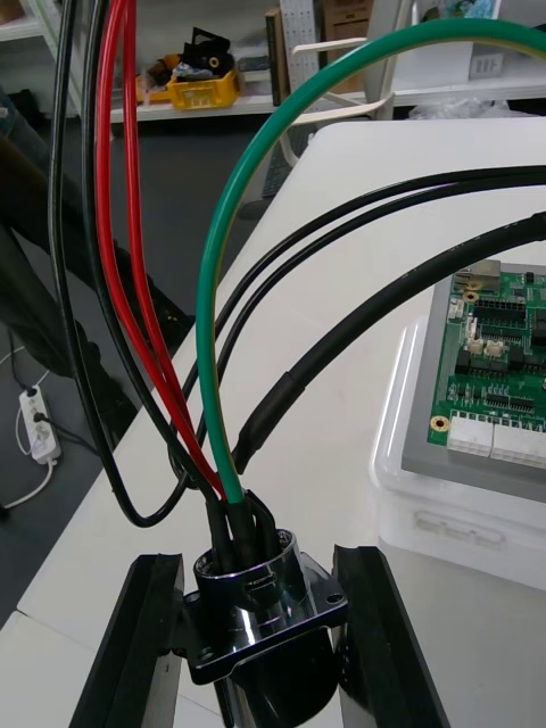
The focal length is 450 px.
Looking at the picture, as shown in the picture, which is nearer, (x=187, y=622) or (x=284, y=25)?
(x=187, y=622)

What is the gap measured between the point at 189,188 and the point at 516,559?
242.6cm

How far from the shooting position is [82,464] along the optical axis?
1.350 meters

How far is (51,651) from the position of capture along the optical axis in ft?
1.066

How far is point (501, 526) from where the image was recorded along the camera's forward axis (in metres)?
0.233

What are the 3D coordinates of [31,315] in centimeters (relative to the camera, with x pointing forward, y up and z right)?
(71.3, 7.5, -38.2)

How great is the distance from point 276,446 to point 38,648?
237 mm

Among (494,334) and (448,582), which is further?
(448,582)

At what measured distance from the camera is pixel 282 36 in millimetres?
2203

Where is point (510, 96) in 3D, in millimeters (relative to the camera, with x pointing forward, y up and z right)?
(2057, 1243, 1123)

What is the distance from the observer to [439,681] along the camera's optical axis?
267mm

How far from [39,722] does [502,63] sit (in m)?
2.844

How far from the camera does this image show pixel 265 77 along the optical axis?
2.425 meters

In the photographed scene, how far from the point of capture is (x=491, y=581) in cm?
29.7

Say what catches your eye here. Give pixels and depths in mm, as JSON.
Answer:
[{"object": "shelf", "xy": [171, 112], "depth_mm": 2755}, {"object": "yellow bin", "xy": [204, 90], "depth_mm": 2556}]

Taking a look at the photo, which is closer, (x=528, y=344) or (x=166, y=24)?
(x=528, y=344)

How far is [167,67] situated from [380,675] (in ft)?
11.139

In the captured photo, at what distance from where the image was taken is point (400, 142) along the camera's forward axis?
0.754m
